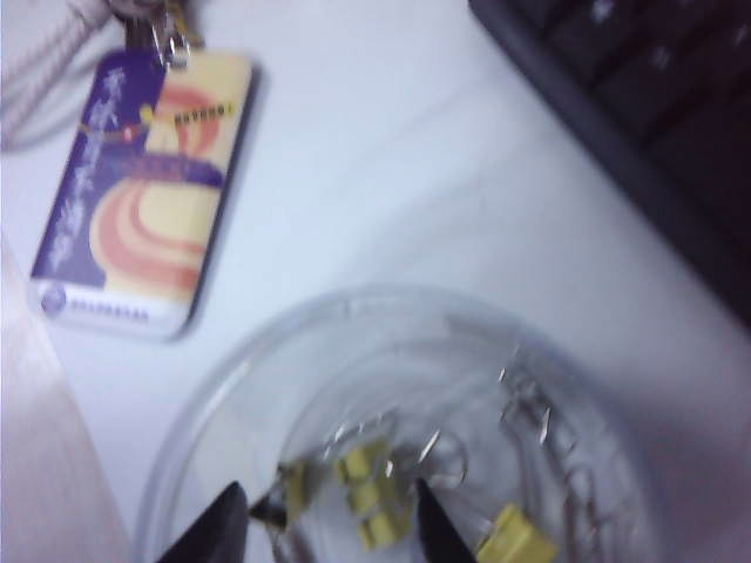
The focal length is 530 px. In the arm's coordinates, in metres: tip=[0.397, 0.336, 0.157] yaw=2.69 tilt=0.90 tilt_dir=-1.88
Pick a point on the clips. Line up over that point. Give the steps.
Clips: pixel (373, 499)
Going straight down, the gripper lands at: (388, 481)
Error right in the image ~ -0.004 m
Error up in the image ~ -0.005 m
Image right, in the arm's axes = (cos(yaw), sin(yaw)) = (cos(2.69), sin(2.69)) = (-0.900, 0.436)
Image up, in the arm's axes = (-sin(yaw), cos(yaw)) = (-0.436, -0.900)
Move = error right * image right + error up * image up = -0.004 * (-0.900, 0.436) + (-0.005) * (-0.436, -0.900) = (0.006, 0.003) m
New position = tip + move = (0.397, 0.336) + (0.006, 0.003) = (0.403, 0.339) m
Length of the move = sqrt(0.006**2 + 0.003**2) = 0.007 m
Lined up already (within 0.02 m)? 0.007 < 0.02, so yes
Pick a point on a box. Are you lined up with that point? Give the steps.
Box: pixel (236, 375)
Going straight down, the gripper lands at: (388, 481)
Error right in the image ~ -0.054 m
Error up in the image ~ 0.032 m
Image right, in the arm's axes = (cos(yaw), sin(yaw)) = (cos(2.69), sin(2.69)) = (-0.900, 0.436)
Image up, in the arm's axes = (-sin(yaw), cos(yaw)) = (-0.436, -0.900)
Move = error right * image right + error up * image up = -0.054 * (-0.900, 0.436) + 0.032 * (-0.436, -0.900) = (0.035, -0.052) m
New position = tip + move = (0.397, 0.336) + (0.035, -0.052) = (0.432, 0.284) m
Length of the move = sqrt(0.035**2 + (-0.052)**2) = 0.063 m
Lined up (within 0.02 m)? 0.063 >= 0.02, so no
